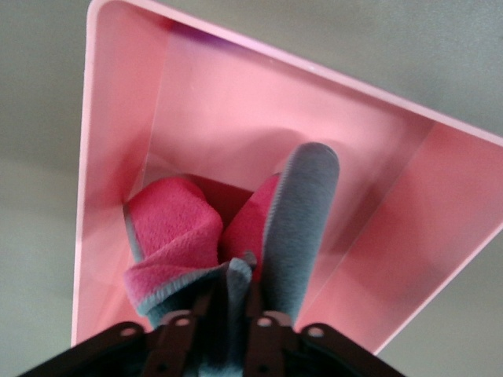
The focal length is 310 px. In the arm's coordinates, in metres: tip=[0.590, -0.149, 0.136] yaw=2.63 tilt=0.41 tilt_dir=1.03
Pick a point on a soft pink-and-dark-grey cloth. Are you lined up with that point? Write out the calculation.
Soft pink-and-dark-grey cloth: at (236, 244)
Where the gripper would land: (233, 300)
Error right in the picture ~ -0.001 m
Error up in the picture ~ -0.006 m, ignoring height (the point only appears above the landing spot because of the viewpoint)
Picture right, in the arm's axes = (cos(yaw), sin(yaw)) = (cos(2.63), sin(2.63)) = (-0.872, 0.490)
Picture up, in the arm's axes = (-sin(yaw), cos(yaw)) = (-0.490, -0.872)
Move = error right * picture right + error up * picture up = -0.001 * (-0.872, 0.490) + (-0.006) * (-0.490, -0.872) = (0.004, 0.005) m
New position = tip + move = (0.590, -0.149) + (0.004, 0.005) = (0.594, -0.144) m
Length of the move = sqrt(0.004**2 + 0.005**2) = 0.006 m
Lined up (within 0.02 m)? 0.006 < 0.02, so yes
